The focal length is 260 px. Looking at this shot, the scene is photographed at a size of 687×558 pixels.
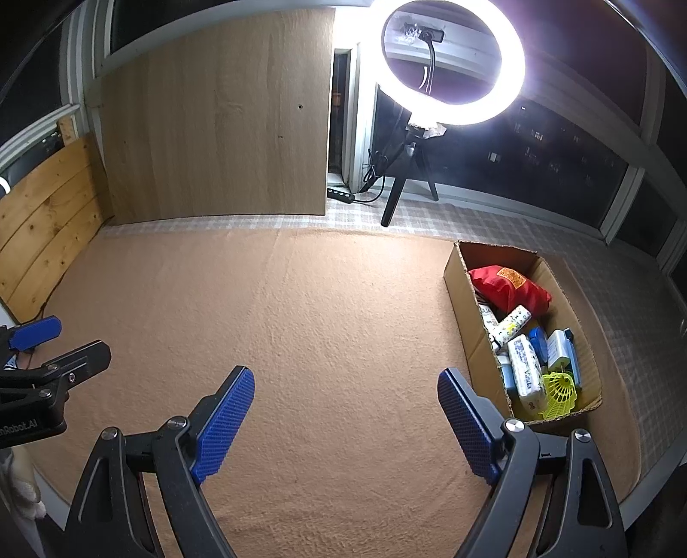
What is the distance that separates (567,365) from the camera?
24.2 cm

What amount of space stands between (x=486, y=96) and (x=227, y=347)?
0.50 m

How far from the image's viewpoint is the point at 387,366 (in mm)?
284

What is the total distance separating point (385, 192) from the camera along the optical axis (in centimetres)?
55.8

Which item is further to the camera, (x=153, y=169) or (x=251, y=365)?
(x=153, y=169)

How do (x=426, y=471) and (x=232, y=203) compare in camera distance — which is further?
(x=232, y=203)

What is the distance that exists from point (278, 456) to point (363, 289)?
235mm

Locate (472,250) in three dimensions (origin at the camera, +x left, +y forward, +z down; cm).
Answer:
(-18.6, 34.8, -6.8)

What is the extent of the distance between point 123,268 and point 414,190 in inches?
25.40

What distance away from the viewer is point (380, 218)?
0.49 metres

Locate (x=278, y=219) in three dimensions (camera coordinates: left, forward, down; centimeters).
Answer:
(12.3, 47.2, -14.6)

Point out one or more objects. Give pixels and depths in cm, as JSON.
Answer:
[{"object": "cardboard box", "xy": [461, 295], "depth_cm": 31.3}]

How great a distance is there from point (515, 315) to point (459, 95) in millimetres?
335

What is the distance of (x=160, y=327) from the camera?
29.9cm

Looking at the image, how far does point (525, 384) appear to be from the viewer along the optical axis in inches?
7.90

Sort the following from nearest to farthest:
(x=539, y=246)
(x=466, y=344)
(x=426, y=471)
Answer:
1. (x=426, y=471)
2. (x=466, y=344)
3. (x=539, y=246)

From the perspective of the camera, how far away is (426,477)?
0.663ft

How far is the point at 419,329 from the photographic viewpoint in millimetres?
319
